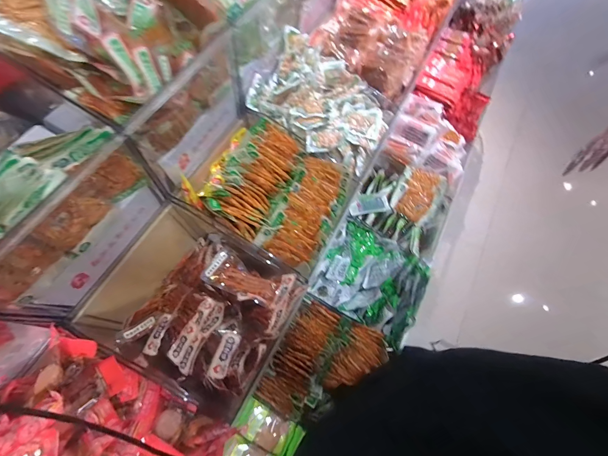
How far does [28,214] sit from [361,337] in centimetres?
63.4

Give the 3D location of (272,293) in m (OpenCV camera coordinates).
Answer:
(-0.057, 0.118, 0.503)

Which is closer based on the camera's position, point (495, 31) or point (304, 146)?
point (304, 146)

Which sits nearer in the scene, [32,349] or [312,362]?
[32,349]

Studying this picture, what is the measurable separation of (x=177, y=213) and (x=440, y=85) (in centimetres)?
93.3

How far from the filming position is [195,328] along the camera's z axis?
1.613 ft

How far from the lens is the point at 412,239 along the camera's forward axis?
82.2 cm

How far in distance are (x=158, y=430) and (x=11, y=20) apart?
1.728 feet

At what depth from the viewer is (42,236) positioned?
32.8 centimetres

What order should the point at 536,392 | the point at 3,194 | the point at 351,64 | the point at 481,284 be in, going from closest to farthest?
the point at 3,194 < the point at 536,392 < the point at 351,64 < the point at 481,284

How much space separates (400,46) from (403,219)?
46.8 centimetres

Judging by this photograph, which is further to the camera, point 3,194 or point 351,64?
point 351,64

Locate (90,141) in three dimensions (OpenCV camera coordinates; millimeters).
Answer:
(-253, -103, 333)

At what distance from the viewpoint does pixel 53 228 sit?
1.100 feet

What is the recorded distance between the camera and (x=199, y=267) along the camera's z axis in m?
0.56

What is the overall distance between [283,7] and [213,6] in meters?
0.22

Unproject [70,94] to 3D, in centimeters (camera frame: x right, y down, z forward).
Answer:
(-27.6, -15.8, 33.1)

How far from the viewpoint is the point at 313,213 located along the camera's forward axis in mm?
564

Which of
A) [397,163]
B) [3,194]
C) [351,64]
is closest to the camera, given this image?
[3,194]

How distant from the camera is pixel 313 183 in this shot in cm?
58.1

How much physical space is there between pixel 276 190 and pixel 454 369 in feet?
1.47

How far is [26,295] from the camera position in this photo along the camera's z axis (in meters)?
0.35

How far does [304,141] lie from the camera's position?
614 mm
